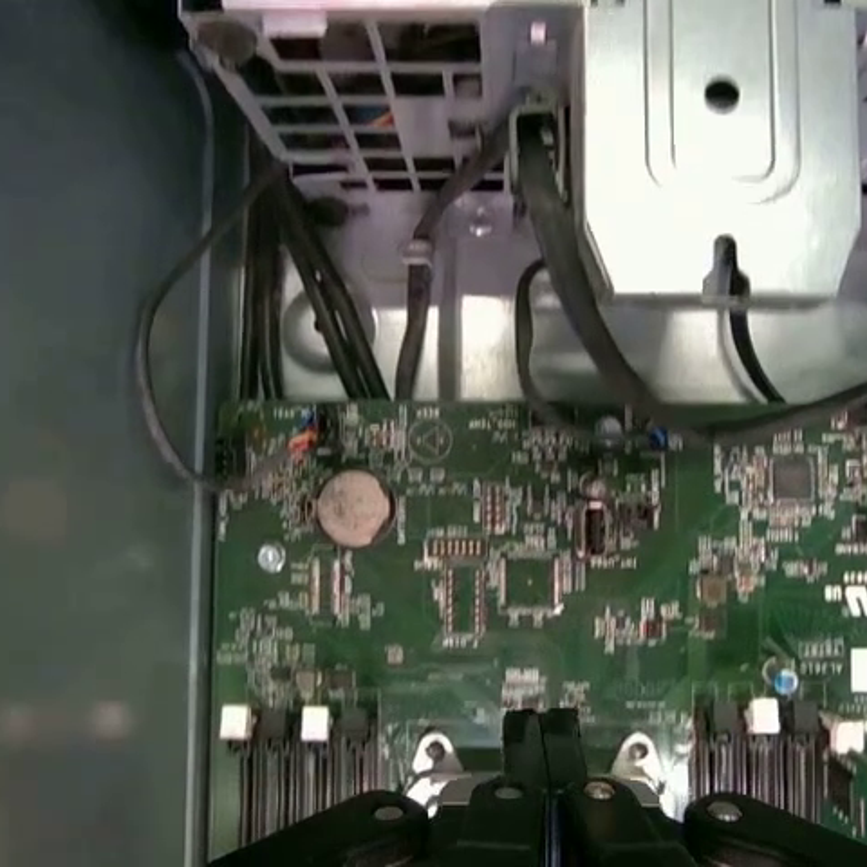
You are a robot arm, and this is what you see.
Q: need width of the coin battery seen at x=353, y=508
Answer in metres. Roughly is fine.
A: Maybe 0.02 metres.
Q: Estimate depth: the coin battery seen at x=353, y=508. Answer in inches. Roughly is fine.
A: 8 inches.
